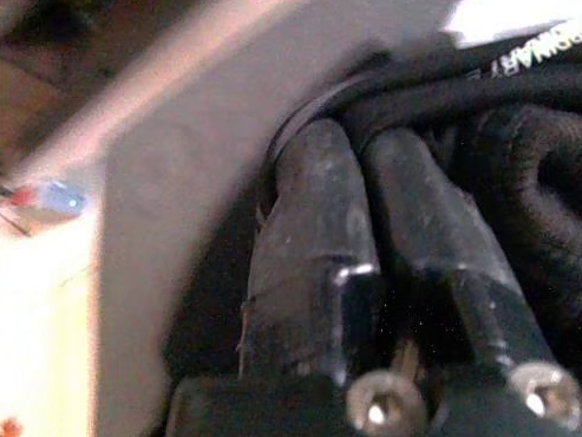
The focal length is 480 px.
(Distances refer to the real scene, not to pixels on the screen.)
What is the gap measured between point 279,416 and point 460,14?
10.62 inches

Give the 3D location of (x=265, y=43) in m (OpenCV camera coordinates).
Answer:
(-0.025, -0.162, 0.429)

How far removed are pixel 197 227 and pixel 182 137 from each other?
106 mm

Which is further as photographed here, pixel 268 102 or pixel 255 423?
pixel 268 102

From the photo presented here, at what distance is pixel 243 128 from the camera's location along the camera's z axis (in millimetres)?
405

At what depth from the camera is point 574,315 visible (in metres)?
0.076

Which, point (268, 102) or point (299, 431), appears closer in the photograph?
point (299, 431)

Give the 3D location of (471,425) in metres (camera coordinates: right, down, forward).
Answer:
(0.023, 0.026, 0.060)

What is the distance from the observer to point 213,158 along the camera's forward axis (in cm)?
41.9

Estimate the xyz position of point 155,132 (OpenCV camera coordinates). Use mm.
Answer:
(-143, -90, 497)

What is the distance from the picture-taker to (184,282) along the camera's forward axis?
0.395 metres

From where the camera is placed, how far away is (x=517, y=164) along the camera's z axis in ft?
0.241

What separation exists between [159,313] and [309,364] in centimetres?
35.0

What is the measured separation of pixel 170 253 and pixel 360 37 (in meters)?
0.240

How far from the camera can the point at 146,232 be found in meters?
0.450

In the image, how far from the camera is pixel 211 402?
64 millimetres

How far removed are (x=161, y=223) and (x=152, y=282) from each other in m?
0.054

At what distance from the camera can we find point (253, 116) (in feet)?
1.322

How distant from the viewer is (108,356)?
438mm

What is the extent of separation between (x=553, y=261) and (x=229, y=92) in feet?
1.298
